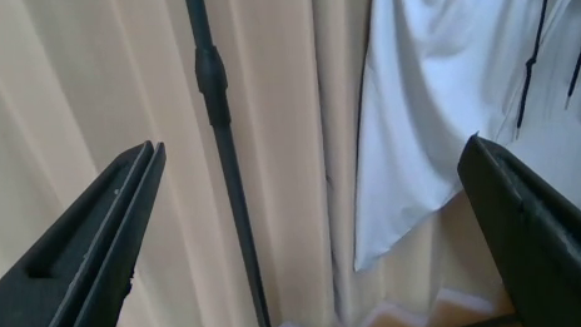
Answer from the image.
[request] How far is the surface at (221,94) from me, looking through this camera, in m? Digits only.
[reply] 0.48
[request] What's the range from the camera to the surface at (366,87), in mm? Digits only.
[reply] 721
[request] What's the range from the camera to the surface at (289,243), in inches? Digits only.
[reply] 36
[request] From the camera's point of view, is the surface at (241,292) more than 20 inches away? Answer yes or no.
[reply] Yes
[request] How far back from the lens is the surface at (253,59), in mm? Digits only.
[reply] 694
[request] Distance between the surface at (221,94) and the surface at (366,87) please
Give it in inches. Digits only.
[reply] 13
